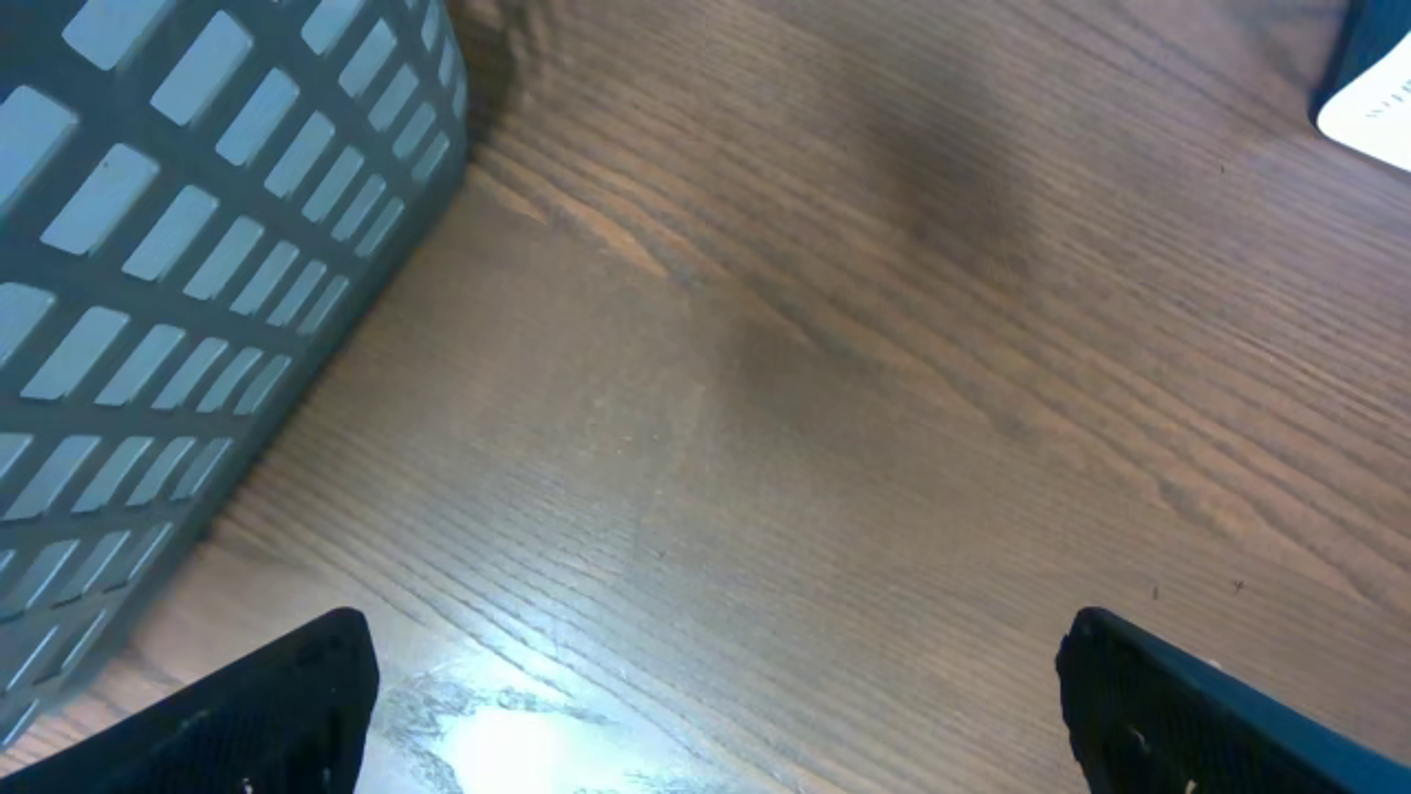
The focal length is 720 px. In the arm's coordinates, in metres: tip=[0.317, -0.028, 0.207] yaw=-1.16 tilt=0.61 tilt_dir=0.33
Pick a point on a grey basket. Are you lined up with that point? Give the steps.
Grey basket: pixel (232, 133)
Spot straight below the gripper: (680, 554)
Gap right in the image: about -0.116 m
Gap up in the image: about 0.110 m
Image right, in the arm's axes = (cos(yaw), sin(yaw)) = (cos(-1.16), sin(-1.16)) = (0.399, -0.917)
Image up, in the arm's axes = (-sin(yaw), cos(yaw)) = (0.917, 0.399)
Move = gap right * image right + gap up * image up = -0.116 * (0.399, -0.917) + 0.110 * (0.917, 0.399) = (0.055, 0.150) m
New position = tip + move = (0.317, -0.028) + (0.055, 0.150) = (0.372, 0.122) m
Distance to move = sqrt(0.055^2 + 0.150^2) = 0.160 m
Lined up (within 0.02 m)? 0.160 >= 0.02, so no
